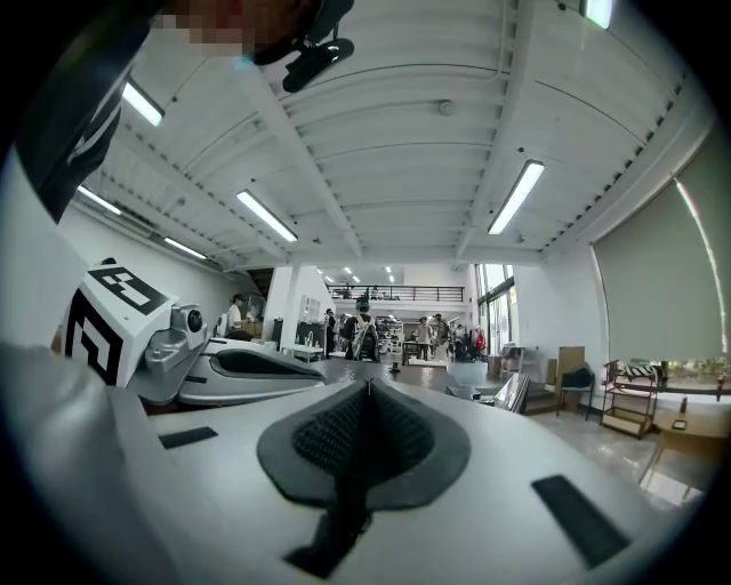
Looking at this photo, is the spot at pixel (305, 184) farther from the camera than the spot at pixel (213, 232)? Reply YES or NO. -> NO
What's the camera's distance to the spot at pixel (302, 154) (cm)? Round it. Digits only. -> 154
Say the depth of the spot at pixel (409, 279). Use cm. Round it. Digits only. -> 586
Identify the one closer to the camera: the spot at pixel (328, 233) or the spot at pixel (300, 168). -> spot at pixel (300, 168)
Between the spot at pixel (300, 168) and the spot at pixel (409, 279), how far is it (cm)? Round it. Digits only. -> 481
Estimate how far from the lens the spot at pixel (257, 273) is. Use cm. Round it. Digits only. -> 477
